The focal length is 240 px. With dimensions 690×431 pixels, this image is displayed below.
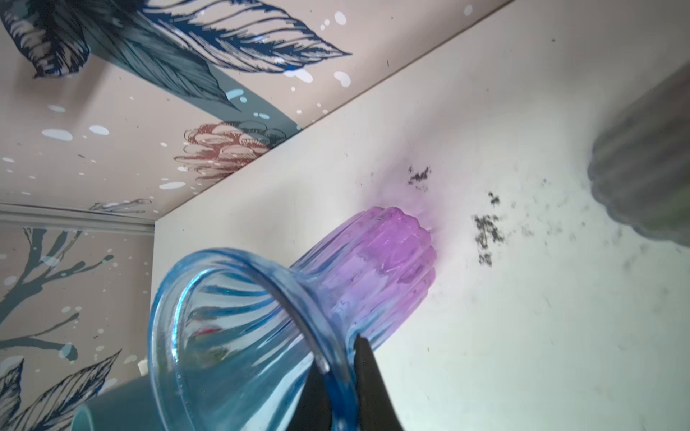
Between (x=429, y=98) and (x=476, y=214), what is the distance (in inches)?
5.61

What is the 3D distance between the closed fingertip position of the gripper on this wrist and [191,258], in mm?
74

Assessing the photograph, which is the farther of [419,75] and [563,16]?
[419,75]

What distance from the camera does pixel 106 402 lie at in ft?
0.623

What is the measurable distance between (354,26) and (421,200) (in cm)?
20.6

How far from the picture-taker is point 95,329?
2.019 feet

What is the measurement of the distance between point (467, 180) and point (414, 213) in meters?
0.065

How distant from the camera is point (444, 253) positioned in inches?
10.21

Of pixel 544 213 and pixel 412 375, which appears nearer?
pixel 544 213

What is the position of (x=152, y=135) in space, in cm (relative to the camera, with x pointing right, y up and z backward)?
(-32.7, 12.2, -41.2)

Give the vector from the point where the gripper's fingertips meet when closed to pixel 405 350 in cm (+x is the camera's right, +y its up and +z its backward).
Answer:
(6.9, -9.4, -17.3)

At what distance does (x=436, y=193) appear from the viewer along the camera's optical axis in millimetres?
273

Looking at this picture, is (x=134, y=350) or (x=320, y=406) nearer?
(x=320, y=406)

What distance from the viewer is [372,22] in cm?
27.9

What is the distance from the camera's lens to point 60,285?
1.922ft

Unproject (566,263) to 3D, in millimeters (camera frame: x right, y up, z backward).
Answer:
(188, -41, -204)

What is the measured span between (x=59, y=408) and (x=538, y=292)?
0.942 meters

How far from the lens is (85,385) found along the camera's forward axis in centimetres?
58.2

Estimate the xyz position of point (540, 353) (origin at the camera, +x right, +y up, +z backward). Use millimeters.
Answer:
(167, -113, -206)

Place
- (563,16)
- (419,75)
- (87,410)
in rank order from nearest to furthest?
(87,410) < (563,16) < (419,75)

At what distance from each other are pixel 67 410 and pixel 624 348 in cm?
97.7

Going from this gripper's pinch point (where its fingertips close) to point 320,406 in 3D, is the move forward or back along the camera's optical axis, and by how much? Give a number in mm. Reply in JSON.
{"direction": "back", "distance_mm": 32}

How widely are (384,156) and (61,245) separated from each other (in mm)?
823

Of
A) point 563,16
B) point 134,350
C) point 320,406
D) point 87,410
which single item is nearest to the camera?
point 320,406

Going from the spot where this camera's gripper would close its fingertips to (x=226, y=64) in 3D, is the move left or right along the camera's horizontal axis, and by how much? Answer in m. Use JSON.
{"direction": "left", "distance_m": 0.149}

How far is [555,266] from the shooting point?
20.8 centimetres

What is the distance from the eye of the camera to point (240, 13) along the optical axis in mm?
257
